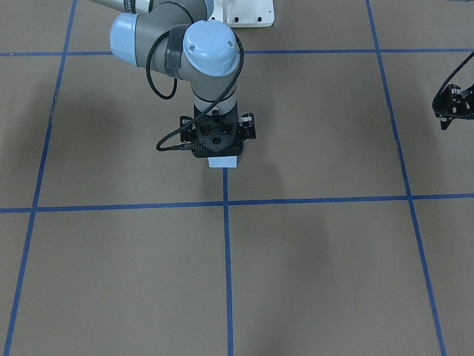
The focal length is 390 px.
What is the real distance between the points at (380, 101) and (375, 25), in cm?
23.7
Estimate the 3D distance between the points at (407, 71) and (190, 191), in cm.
62.8
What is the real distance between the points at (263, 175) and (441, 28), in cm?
65.9
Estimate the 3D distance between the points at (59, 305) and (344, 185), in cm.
61.8
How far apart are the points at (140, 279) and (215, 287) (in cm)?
14.6
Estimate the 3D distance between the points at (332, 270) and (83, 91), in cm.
69.6
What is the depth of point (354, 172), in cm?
88.1
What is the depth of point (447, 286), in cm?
78.2
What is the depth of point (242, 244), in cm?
80.0
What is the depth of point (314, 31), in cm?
103.8
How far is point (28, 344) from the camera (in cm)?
70.9
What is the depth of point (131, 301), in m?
0.748
